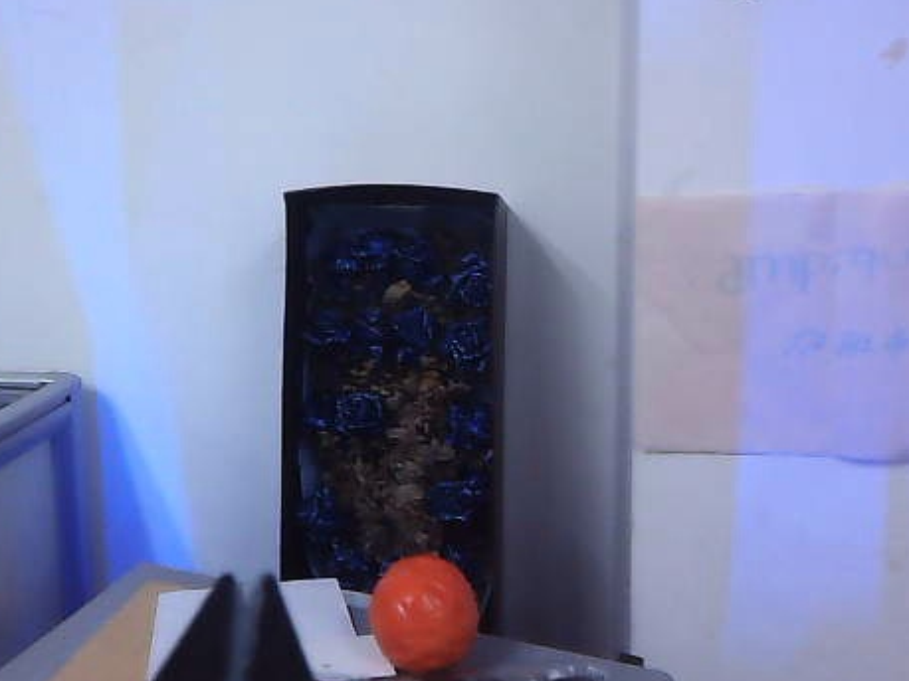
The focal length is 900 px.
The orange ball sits 61.3 centimetres from the camera.
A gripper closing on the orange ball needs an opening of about 7.3 centimetres.
